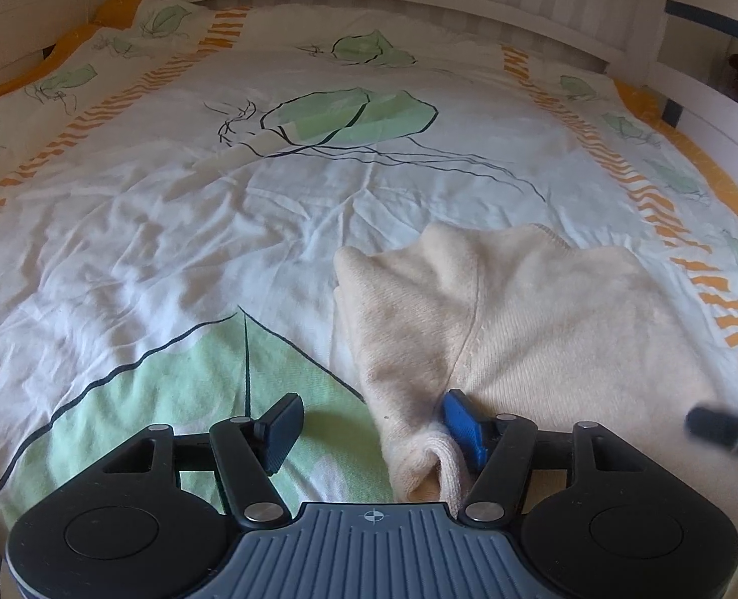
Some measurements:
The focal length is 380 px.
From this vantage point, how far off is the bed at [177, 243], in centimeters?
22.7 centimeters.
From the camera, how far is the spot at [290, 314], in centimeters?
19.1 centimeters.
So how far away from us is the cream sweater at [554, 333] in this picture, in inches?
6.0 inches.
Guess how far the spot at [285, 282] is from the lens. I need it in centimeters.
20.9 centimeters.
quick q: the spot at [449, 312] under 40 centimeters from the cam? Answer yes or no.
Yes.
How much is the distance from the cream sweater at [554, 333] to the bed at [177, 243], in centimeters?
23.0 centimeters.
